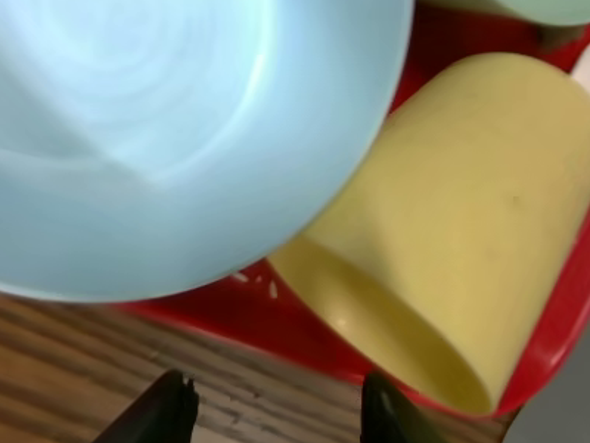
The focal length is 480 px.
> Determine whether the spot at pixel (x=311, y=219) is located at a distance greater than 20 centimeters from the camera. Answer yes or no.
no
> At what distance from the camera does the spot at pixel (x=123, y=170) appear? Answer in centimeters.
12.7 centimeters
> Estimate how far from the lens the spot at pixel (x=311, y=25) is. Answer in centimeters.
12.1 centimeters
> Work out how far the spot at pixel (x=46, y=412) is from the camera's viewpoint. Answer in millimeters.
142 millimeters
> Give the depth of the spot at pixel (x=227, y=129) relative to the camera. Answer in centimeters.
13.3 centimeters
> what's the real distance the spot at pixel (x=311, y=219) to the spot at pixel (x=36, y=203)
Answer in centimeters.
6.3 centimeters
